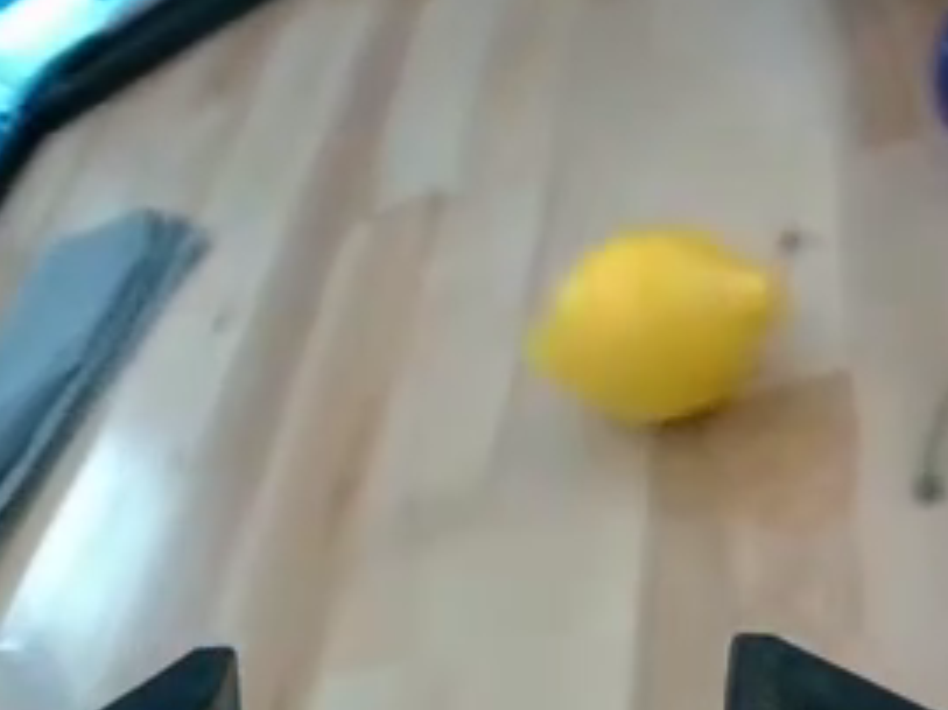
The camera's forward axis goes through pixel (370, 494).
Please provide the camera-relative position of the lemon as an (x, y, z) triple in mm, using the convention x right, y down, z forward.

(63, -37, 250)

